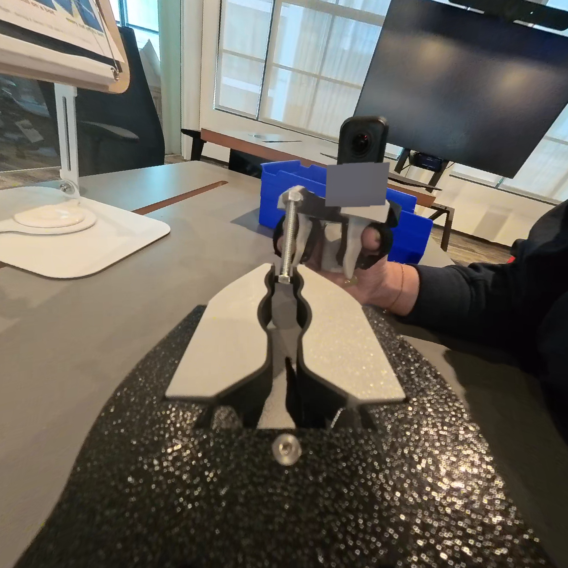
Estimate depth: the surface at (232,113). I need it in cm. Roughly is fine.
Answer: 363 cm
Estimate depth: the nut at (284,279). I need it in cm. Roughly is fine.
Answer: 13 cm
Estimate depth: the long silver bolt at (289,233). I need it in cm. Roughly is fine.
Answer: 13 cm
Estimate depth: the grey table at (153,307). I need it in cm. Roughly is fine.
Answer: 22 cm
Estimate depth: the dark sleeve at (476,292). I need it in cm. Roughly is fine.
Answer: 28 cm
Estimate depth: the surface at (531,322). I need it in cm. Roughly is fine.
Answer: 26 cm
